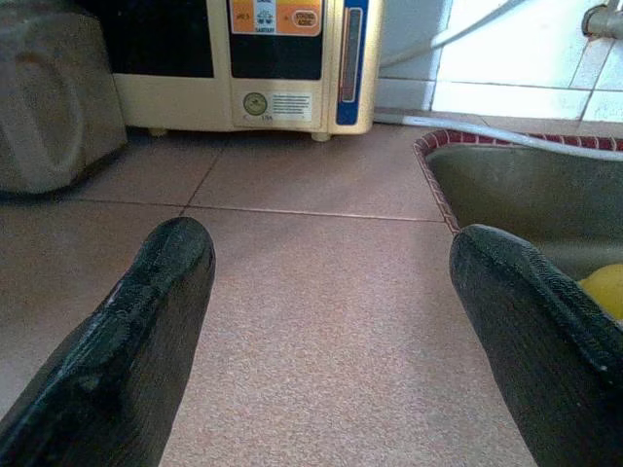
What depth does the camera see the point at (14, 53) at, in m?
0.212
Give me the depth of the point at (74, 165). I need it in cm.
26.3
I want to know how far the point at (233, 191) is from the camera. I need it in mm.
288
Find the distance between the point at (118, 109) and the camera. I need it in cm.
30.5
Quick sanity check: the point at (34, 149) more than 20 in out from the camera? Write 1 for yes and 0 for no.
0
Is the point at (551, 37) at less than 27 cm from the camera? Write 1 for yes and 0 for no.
0
